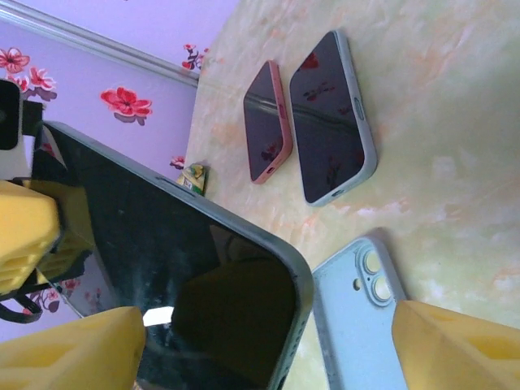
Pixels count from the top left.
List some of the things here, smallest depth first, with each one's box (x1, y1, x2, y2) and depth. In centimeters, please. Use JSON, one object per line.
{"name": "light blue phone case", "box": [314, 236, 408, 390], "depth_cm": 21.0}
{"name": "pink smartphone", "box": [244, 60, 293, 184], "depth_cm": 34.4}
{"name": "green yellow snack packet", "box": [176, 164, 207, 195], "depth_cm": 54.0}

